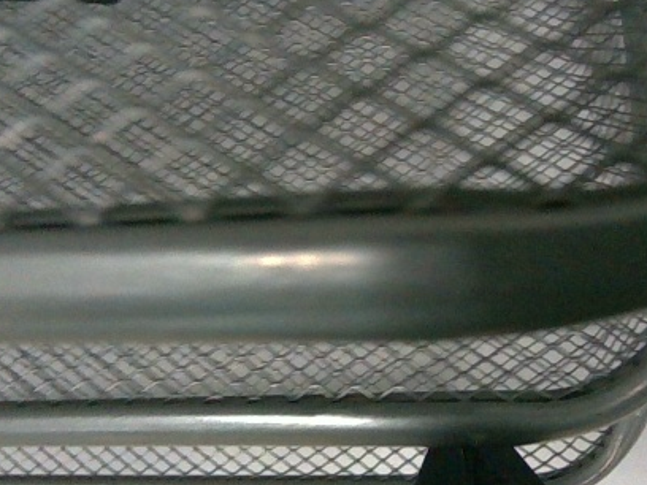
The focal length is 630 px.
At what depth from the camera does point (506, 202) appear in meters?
0.06

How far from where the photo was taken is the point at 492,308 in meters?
0.06

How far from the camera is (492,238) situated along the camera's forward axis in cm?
6.0

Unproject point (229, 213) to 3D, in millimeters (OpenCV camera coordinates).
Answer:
(-10, -3, 67)

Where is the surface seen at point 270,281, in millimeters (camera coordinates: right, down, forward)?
(-5, 4, 63)

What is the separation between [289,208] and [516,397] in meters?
0.05

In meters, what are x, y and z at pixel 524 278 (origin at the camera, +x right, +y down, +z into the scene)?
(0.019, 0.003, 0.060)

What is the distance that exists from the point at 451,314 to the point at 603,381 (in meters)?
0.04

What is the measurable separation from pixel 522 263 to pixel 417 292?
0.01 metres

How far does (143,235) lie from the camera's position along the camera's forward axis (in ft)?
0.22

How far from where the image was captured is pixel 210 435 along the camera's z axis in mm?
92

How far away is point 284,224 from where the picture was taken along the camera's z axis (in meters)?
0.07

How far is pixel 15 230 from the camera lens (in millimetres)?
71

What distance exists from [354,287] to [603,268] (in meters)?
0.03

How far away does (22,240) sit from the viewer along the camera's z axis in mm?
70

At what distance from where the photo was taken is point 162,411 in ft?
0.31

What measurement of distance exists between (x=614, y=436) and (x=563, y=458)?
12 mm
